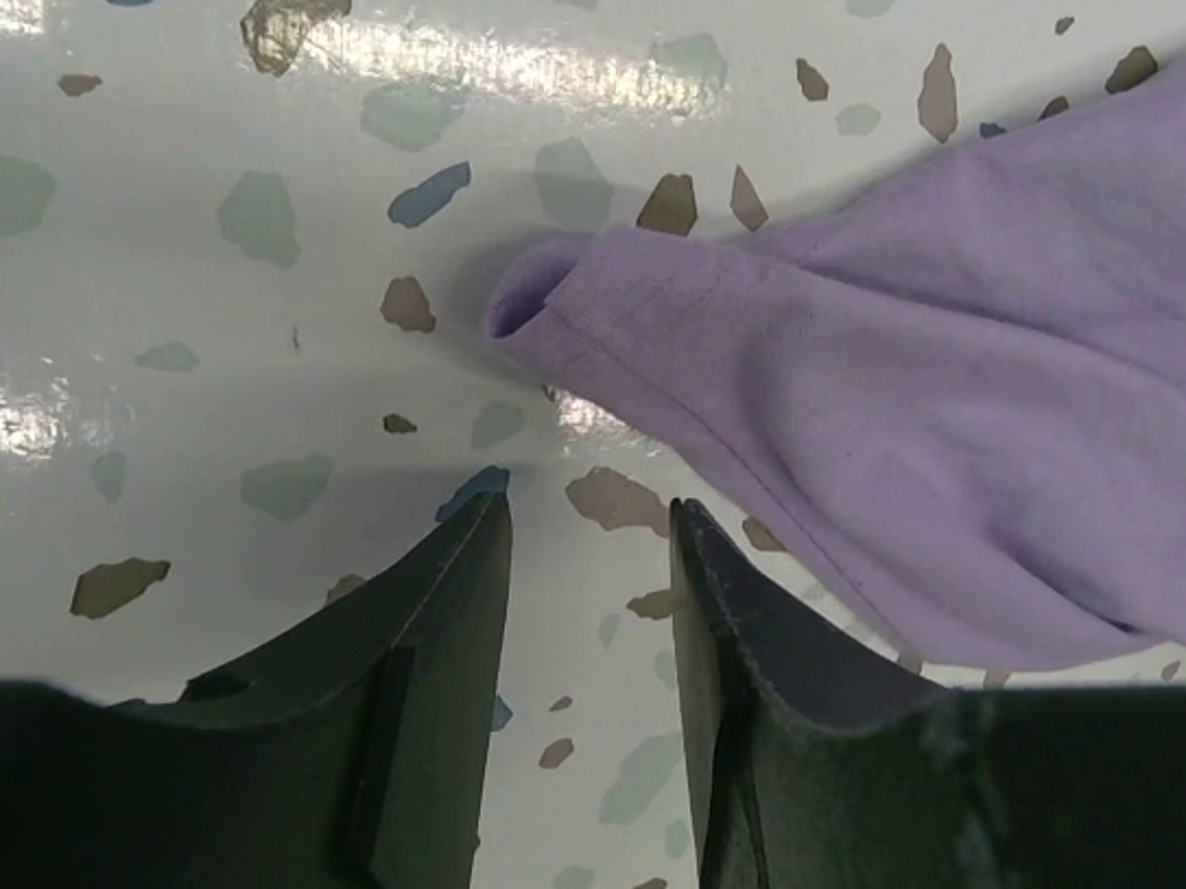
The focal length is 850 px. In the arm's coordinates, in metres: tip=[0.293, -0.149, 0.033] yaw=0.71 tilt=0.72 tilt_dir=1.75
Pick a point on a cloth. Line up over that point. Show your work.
Cloth: at (1010, 392)
Where the gripper would land: (541, 468)
Offset right in the image ≈ 0.119 m
Offset up in the image ≈ 0.006 m
Image right, in the arm's axes = (cos(yaw), sin(yaw)) = (cos(0.71), sin(0.71)) = (0.758, 0.652)
Image up, in the arm's axes = (-sin(yaw), cos(yaw)) = (-0.652, 0.758)
Move = offset right × image right + offset up × image up = 0.119 × (0.758, 0.652) + 0.006 × (-0.652, 0.758) = (0.086, 0.082) m
Target = tip + move = (0.293, -0.149) + (0.086, 0.082) = (0.379, -0.067) m
Distance to move = √(0.086² + 0.082²) = 0.119 m
Lined up to begin with (within 0.02 m)? 0.119 ≥ 0.02, so no
